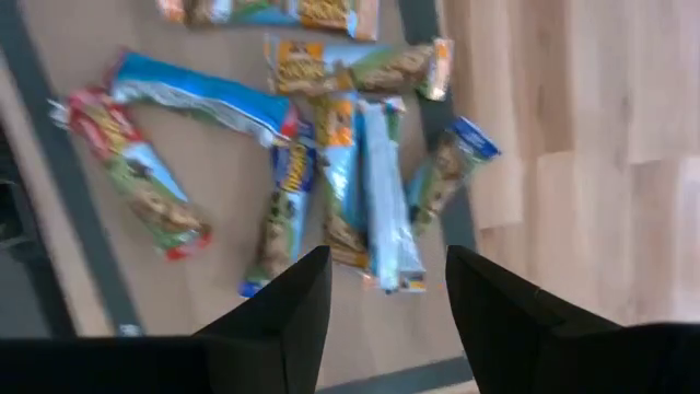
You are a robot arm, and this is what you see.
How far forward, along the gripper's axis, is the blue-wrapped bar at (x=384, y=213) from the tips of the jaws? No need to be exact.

Estimated 5 in.

